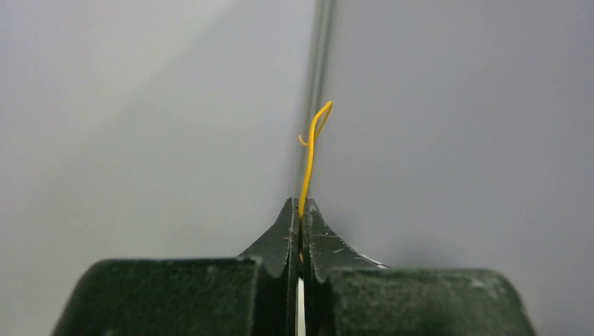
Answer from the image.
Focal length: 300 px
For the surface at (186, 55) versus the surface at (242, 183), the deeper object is the surface at (242, 183).
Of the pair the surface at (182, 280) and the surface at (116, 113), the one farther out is the surface at (116, 113).
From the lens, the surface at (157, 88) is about 51.8 centimetres away.
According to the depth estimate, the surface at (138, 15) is 46.7 centimetres from the camera.
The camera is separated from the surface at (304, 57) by 74.5 centimetres.
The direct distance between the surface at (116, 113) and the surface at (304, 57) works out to 44.3 centimetres.
